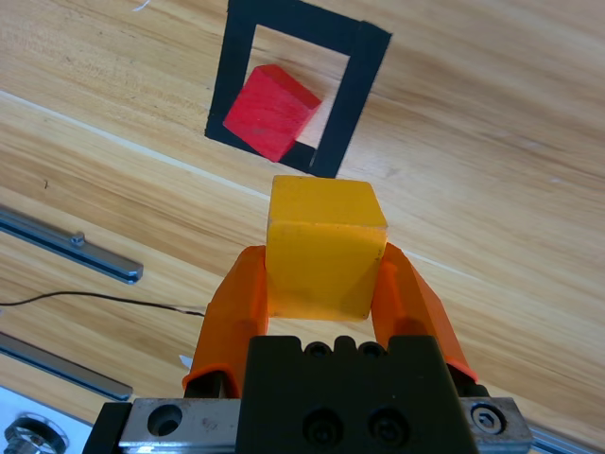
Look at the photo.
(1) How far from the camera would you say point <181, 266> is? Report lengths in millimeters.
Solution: roughly 336 millimeters
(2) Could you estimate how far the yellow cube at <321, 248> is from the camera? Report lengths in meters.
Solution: roughly 0.122 meters
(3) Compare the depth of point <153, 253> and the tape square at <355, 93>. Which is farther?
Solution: point <153, 253>
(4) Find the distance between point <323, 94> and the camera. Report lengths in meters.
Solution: roughly 0.242 meters
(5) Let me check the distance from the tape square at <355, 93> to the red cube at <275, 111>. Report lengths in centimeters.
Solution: roughly 5.9 centimeters
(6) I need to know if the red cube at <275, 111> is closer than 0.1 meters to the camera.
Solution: no
